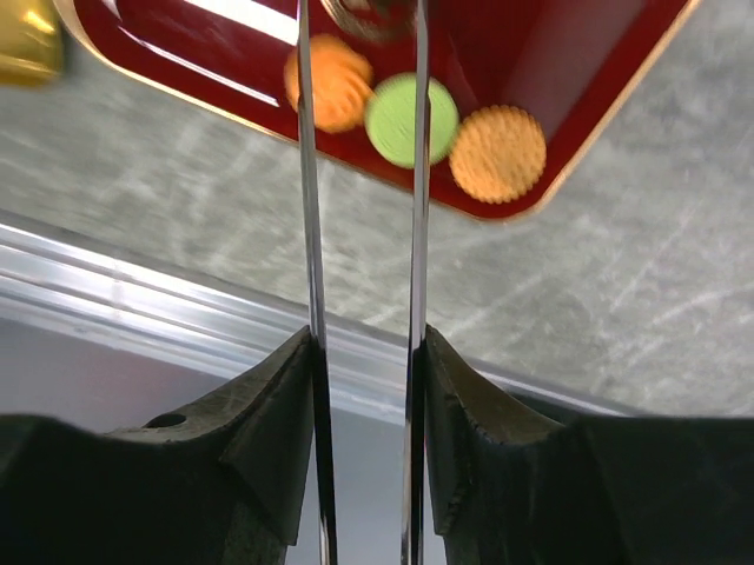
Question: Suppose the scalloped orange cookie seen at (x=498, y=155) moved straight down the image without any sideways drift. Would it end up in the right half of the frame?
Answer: Yes

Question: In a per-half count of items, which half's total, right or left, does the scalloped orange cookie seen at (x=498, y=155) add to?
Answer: Right

